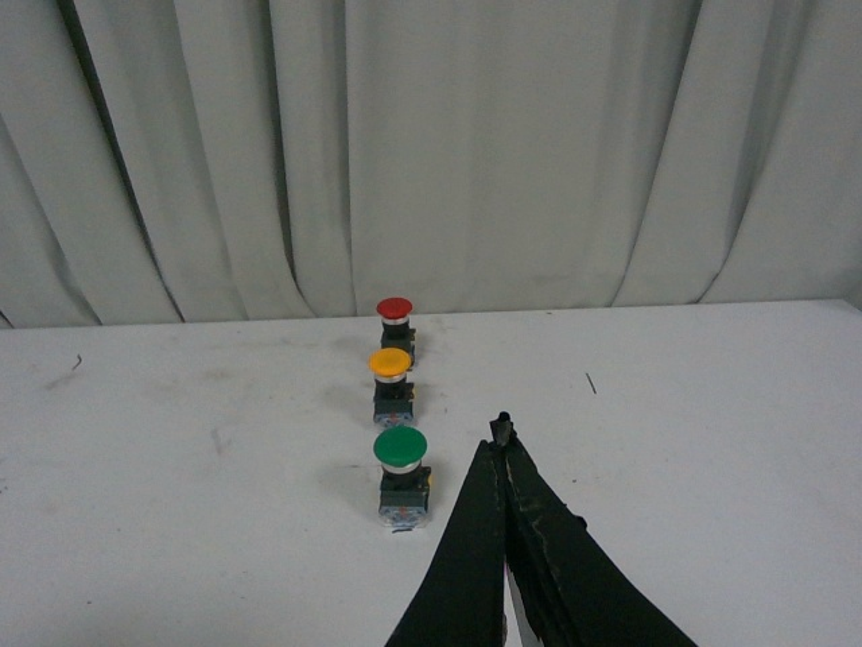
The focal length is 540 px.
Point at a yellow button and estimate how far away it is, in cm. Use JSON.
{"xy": [387, 363], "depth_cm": 47.9}
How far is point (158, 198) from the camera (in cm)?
59.5
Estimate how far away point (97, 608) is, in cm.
36.6
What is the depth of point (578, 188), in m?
0.599
